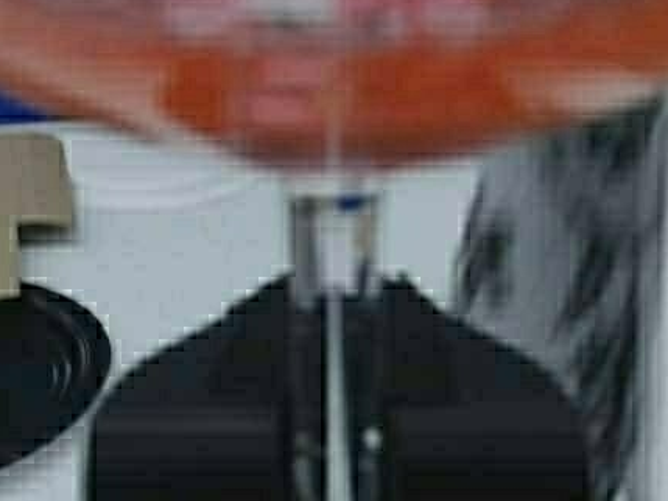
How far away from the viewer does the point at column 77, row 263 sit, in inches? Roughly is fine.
29 in
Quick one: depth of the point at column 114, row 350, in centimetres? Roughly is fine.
63 cm
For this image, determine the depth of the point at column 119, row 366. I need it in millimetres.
615 mm
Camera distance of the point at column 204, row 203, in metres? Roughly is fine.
0.83 m
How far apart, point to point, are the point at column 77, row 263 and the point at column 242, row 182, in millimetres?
178 mm
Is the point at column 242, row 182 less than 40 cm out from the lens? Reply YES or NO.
NO
